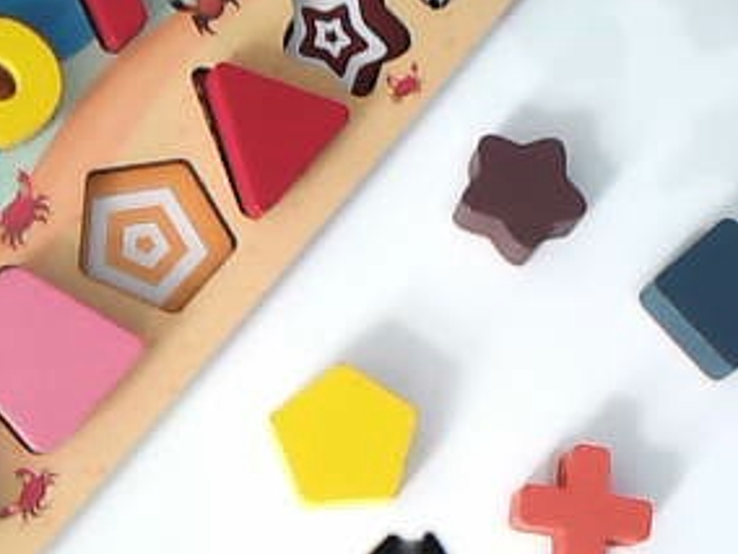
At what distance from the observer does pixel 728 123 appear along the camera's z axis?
0.341m

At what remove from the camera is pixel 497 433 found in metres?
0.297

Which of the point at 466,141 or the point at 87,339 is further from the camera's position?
the point at 466,141

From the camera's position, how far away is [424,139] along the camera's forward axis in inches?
12.53

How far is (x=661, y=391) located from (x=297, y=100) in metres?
0.121

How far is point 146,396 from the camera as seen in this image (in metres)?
0.278

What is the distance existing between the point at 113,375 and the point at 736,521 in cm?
16.2

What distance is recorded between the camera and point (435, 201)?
1.031ft

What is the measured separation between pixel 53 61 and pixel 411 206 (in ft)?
0.307

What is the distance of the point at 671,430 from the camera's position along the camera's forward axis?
305 mm

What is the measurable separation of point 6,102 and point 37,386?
6.2cm

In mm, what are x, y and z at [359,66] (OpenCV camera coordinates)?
(-2, -54, 313)

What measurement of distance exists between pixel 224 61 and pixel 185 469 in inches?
3.92

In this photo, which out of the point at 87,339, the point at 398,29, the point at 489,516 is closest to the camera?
the point at 87,339

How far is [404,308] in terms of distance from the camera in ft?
0.996

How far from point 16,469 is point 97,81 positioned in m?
0.091

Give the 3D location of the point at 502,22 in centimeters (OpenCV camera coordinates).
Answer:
(3.8, -7.0, 33.4)

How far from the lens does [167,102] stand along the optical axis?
0.291m

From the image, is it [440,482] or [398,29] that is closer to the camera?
[440,482]

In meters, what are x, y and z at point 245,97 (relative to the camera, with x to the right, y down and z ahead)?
(-0.029, -0.042, 0.290)

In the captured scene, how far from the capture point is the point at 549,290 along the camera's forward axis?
31.3 centimetres

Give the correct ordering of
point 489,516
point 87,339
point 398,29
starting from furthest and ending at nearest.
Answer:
1. point 398,29
2. point 489,516
3. point 87,339

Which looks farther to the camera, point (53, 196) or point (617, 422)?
point (617, 422)
